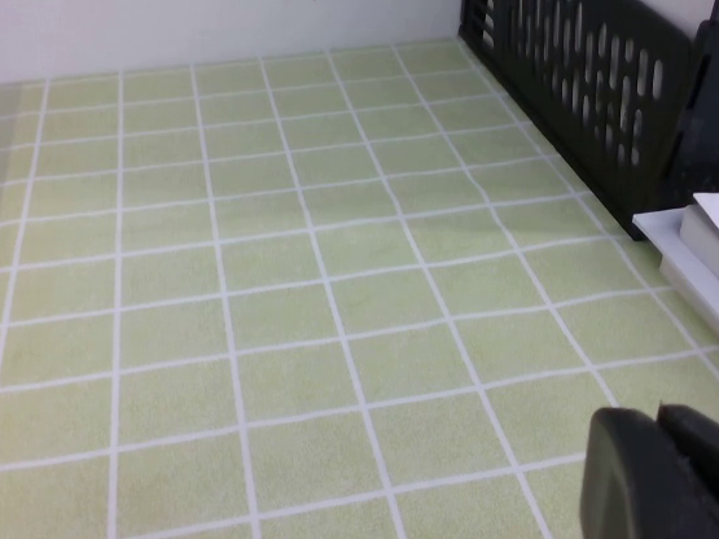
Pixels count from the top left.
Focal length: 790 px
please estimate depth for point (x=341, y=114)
51.1 centimetres

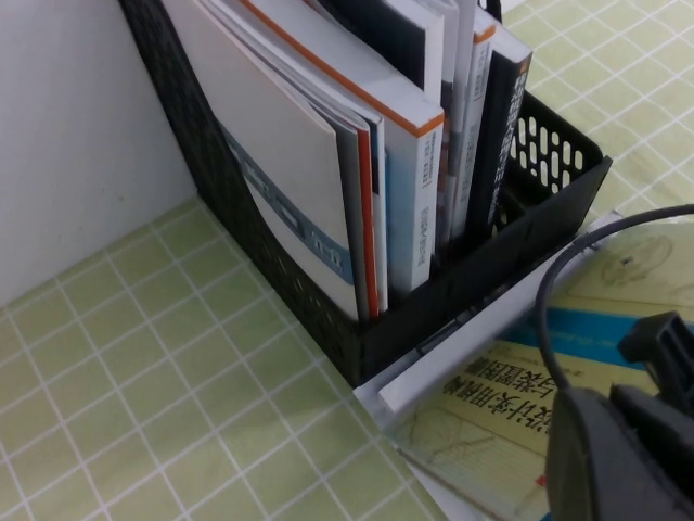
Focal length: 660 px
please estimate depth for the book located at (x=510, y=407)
47.0 centimetres

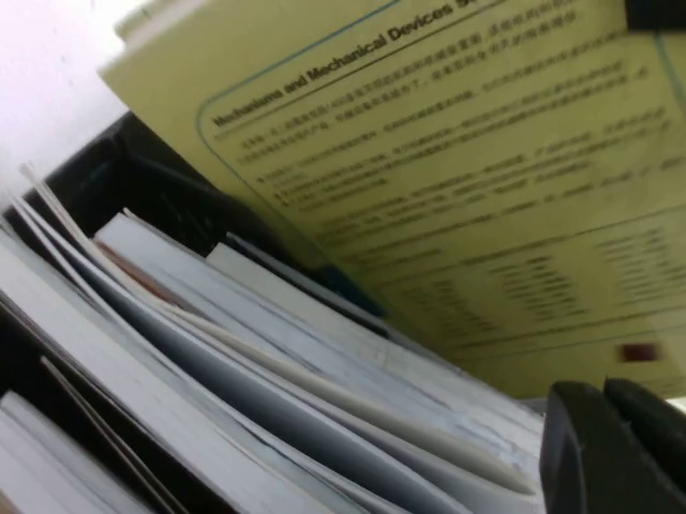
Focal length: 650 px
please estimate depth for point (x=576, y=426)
9.7 centimetres

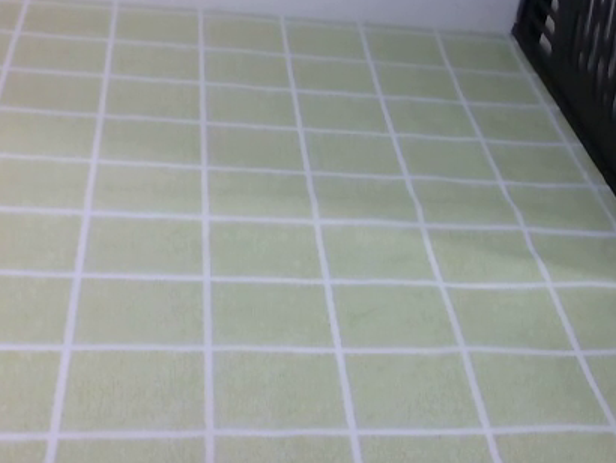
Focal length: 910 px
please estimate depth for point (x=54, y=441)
29.7 centimetres

